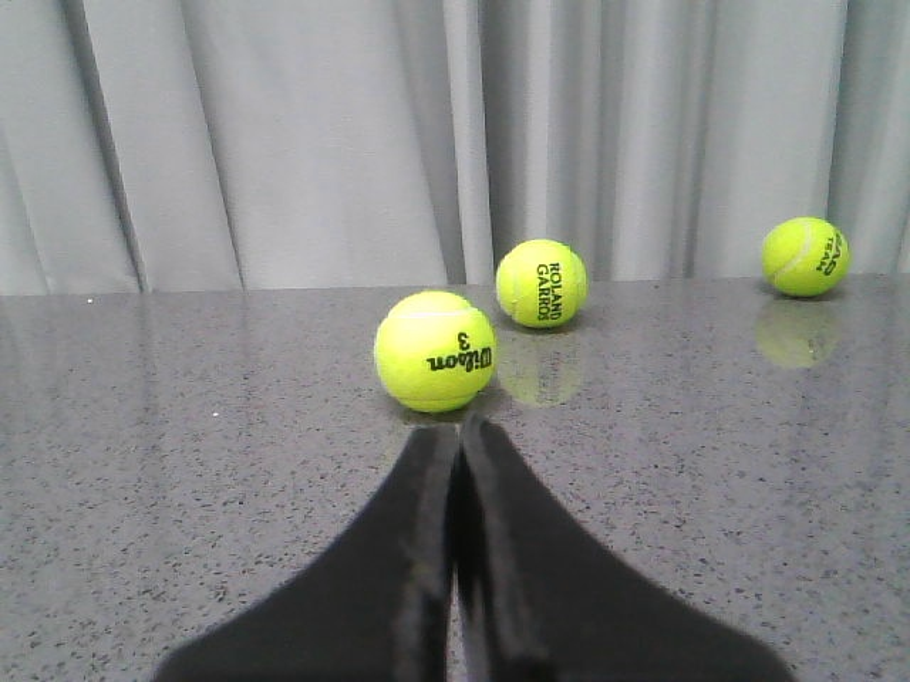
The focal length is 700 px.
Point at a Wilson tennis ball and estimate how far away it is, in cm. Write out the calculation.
Pixel: (434, 348)
Endpoints: (374, 351), (495, 351)
Size in pixels = 495 - 374 = 121 px
Physical size: about 6.6 cm
Distance = focal length * physical size / size in pixels = 700 * 6.6 / 121 = 38.2 cm
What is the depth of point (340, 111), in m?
0.617
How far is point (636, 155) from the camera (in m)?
0.626
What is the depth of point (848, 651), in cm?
22.1
